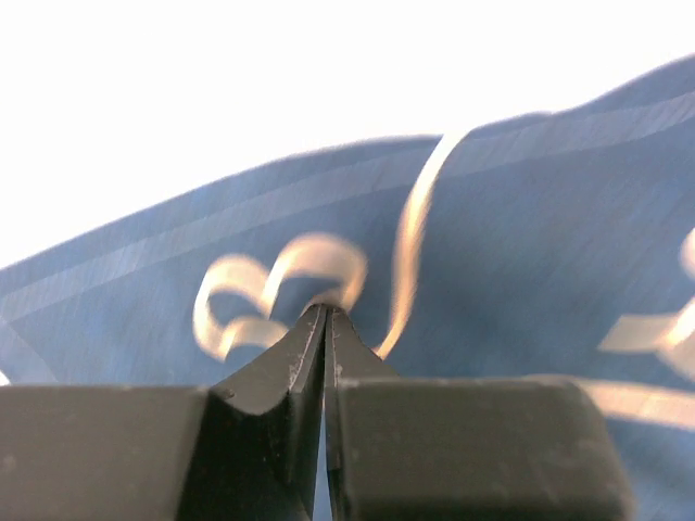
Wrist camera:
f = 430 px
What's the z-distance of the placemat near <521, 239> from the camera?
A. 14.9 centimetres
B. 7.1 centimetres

A

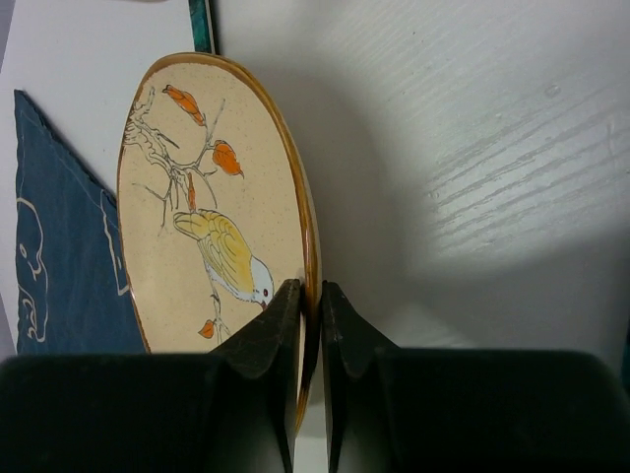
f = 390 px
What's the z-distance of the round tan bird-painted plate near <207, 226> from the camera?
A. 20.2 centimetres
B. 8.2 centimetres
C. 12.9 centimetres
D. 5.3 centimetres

A

